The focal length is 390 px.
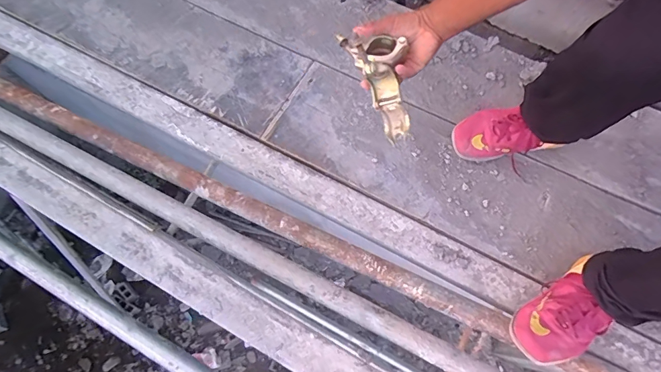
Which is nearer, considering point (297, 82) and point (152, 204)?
point (152, 204)

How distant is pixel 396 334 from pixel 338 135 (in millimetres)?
444

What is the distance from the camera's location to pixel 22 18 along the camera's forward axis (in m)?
0.97

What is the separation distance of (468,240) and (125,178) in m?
0.74

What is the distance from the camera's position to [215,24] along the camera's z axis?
3.308 ft

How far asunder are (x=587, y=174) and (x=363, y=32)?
645 millimetres

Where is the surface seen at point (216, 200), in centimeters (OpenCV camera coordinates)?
(-24.4, 3.1, 83.6)

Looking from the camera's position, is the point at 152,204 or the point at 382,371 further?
the point at 152,204

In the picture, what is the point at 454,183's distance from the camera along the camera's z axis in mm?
868

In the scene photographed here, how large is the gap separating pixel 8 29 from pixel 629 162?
1.53m

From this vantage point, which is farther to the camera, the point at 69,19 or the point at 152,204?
the point at 69,19

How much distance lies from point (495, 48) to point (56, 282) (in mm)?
1188

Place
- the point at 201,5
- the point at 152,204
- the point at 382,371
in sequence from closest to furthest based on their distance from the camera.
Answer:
the point at 382,371 → the point at 152,204 → the point at 201,5

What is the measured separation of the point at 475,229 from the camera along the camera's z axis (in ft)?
2.72

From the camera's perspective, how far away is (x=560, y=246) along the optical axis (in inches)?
32.28

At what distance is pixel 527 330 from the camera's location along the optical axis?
684mm

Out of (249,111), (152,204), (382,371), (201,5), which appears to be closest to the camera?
(382,371)

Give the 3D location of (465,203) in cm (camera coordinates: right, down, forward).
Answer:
(29.4, 3.9, 85.0)

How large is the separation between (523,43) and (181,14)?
3.170 ft

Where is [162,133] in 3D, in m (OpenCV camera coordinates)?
(-0.383, -0.118, 0.886)

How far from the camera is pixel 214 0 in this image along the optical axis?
3.417ft

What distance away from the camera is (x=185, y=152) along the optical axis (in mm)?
867

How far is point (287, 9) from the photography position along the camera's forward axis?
105.7 centimetres
